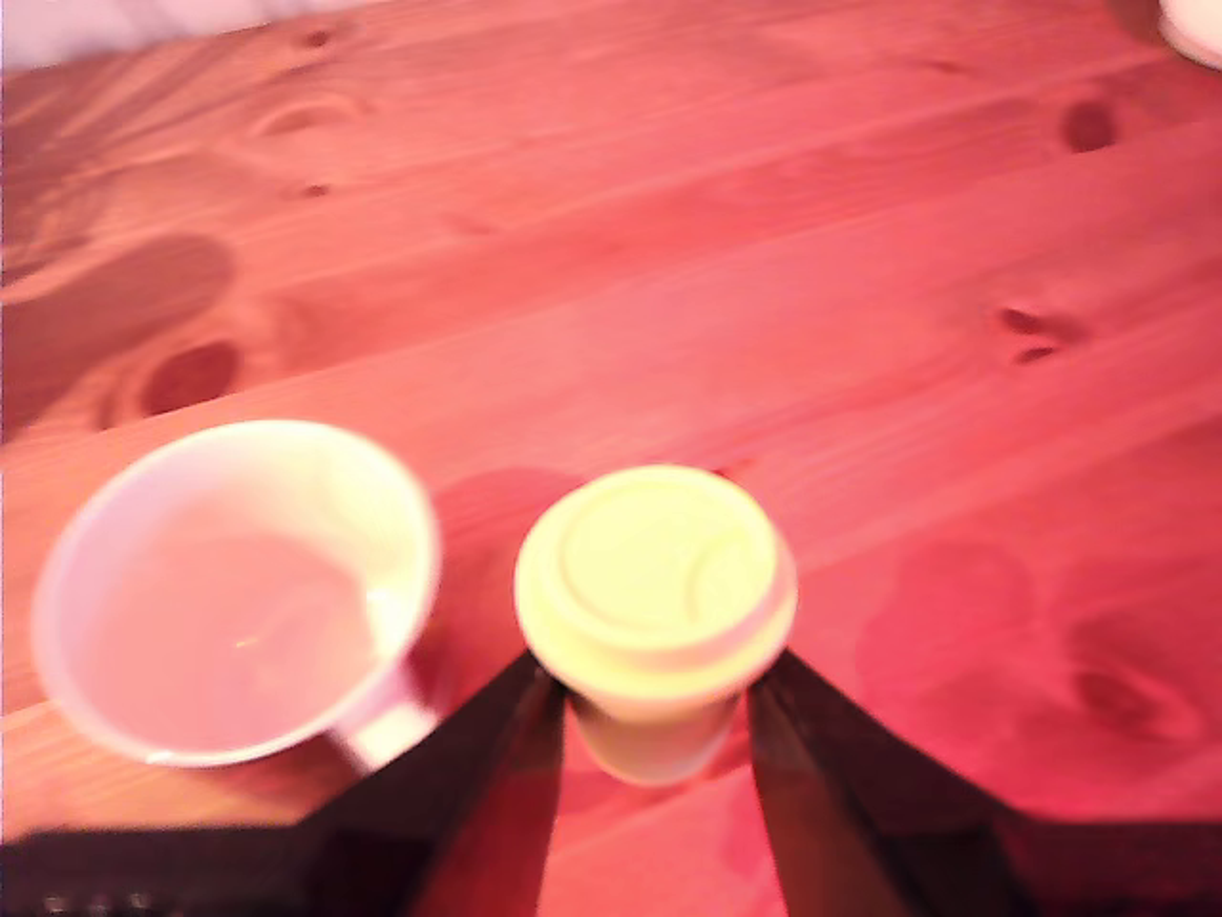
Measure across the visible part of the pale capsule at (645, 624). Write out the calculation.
Actual size ≈ 3.0 cm
Opposite edges: (558, 677), (784, 542)
Apparent size = √((784 − 558)² + (677 − 542)²) = 263 px
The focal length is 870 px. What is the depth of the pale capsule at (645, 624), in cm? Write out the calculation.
Depth = focal length × actual size ÷ apparent size = 870 × 3.0 ÷ 263 = 9.9 cm
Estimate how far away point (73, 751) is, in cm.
24.2
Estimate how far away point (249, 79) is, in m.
0.42
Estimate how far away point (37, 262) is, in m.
0.35
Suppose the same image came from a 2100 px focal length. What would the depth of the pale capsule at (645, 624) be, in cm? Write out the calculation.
Depth = focal length × actual size ÷ apparent size = 2100 × 3.0 ÷ 263 = 24.0 cm
